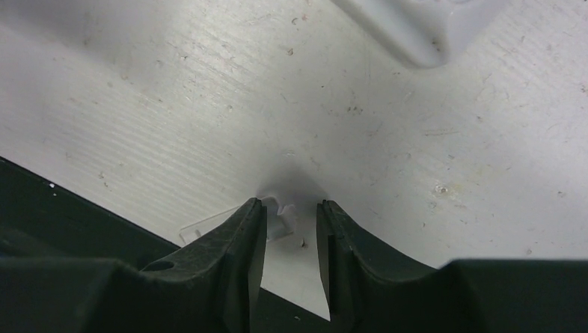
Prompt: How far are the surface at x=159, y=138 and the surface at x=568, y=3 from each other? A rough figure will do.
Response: approx. 0.16 metres

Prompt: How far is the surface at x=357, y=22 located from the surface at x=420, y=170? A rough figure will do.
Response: approx. 0.07 metres

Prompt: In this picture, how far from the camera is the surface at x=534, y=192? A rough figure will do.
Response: approx. 0.14 metres

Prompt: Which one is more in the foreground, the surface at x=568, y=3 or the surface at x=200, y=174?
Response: the surface at x=568, y=3

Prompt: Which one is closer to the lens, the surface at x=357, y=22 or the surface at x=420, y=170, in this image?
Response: the surface at x=357, y=22

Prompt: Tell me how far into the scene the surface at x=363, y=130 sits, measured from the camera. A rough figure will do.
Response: approx. 0.13 metres

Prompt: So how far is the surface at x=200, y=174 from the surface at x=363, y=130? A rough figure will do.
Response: approx. 0.08 metres

